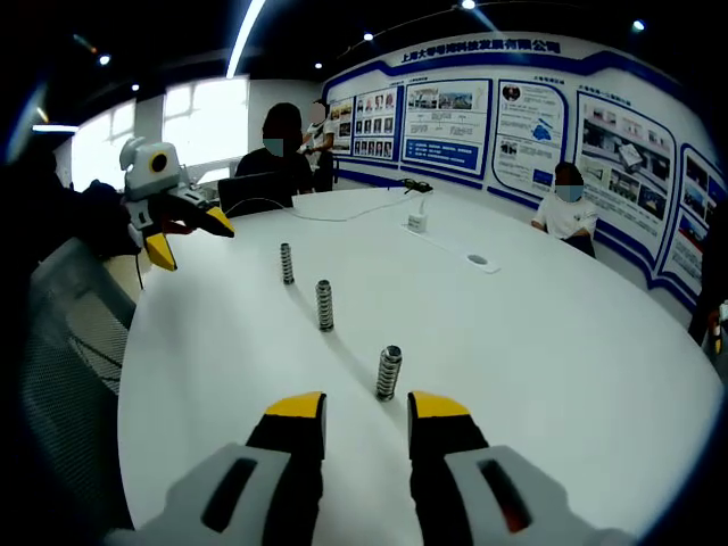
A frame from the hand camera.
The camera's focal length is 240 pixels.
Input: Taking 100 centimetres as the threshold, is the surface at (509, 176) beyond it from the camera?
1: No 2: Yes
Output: 2
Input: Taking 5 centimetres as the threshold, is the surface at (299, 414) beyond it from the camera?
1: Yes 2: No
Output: 1
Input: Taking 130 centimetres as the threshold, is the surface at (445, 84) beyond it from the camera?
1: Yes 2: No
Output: 1
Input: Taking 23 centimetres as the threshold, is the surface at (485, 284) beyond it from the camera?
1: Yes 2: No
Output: 1
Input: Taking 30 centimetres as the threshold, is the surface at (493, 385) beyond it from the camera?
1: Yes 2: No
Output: 2
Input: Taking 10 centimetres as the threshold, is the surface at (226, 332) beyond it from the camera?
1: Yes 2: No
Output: 1
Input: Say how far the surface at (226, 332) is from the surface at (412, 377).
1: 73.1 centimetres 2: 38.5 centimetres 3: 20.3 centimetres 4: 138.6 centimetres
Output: 3
